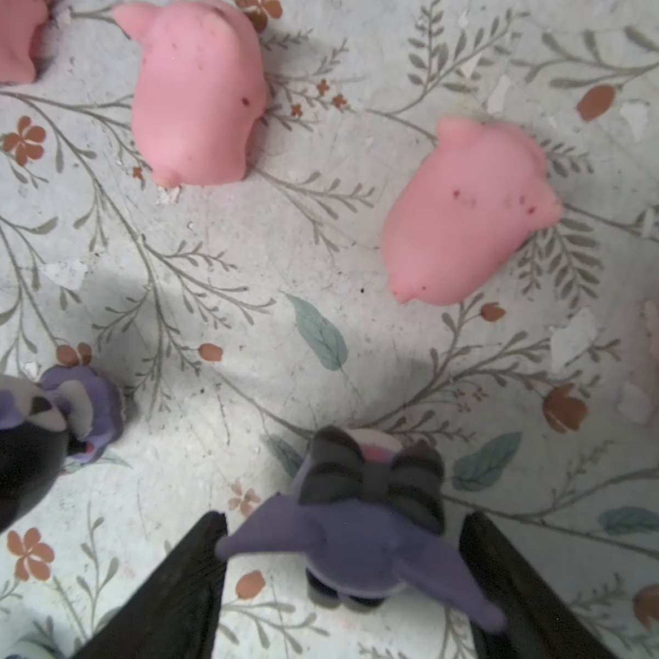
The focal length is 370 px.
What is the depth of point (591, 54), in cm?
10.1
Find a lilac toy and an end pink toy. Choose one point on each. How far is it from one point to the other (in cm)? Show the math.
Lilac toy: at (344, 511), depth ~ 7.3 cm
End pink toy: at (479, 197), depth ~ 8.3 cm
Gap across the image ~ 6.8 cm
Depth gap = 8.3 - 7.3 = 1.0 cm
Straight-line distance = sqrt(gap across the image**2 + depth gap**2) = sqrt(6.8**2 + 1.0**2) = 6.9 cm
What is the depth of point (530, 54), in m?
0.103
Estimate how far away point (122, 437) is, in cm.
12.3
